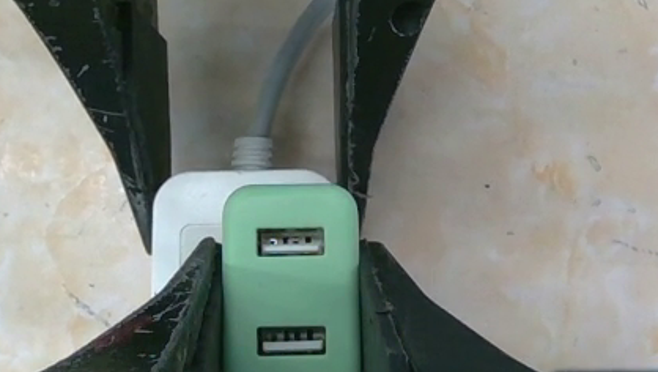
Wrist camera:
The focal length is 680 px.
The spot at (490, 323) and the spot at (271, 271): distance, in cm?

Estimated: 11 cm.

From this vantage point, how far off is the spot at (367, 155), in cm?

It's about 17 cm away.

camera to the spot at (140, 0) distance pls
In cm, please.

About 18 cm.

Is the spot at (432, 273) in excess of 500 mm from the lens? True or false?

False.

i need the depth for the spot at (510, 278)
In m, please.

Estimated at 0.22 m.

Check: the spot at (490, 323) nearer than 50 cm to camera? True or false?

True.

